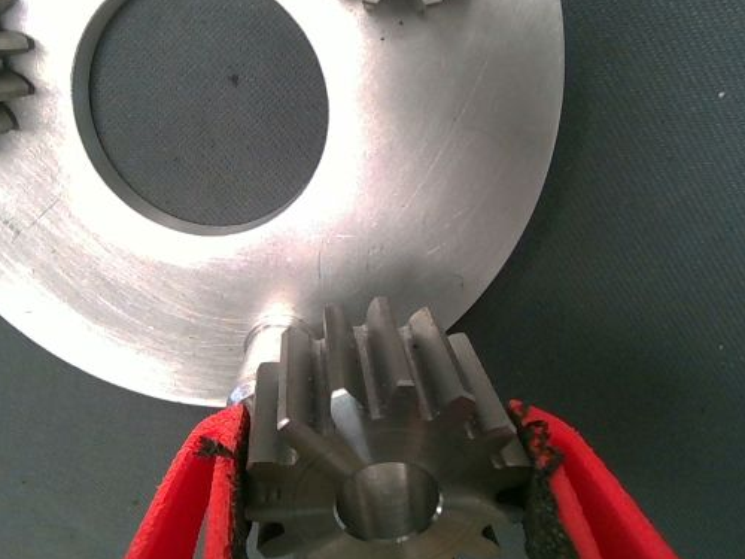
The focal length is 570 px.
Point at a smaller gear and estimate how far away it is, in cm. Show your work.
Position in the image: (385, 453)
Edge pixels: (250, 444), (523, 452)
Span in the image = √((523 - 250)² + (452 - 444)²) = 273 px
True span ≈ 3.9 cm
Depth = focal length · true span / span in the image = 570 · 3.9 / 273 = 8.1 cm
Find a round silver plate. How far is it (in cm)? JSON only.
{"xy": [414, 207], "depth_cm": 12.3}
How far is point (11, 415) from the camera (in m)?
0.158
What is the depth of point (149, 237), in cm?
12.8
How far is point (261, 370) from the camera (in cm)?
9.3
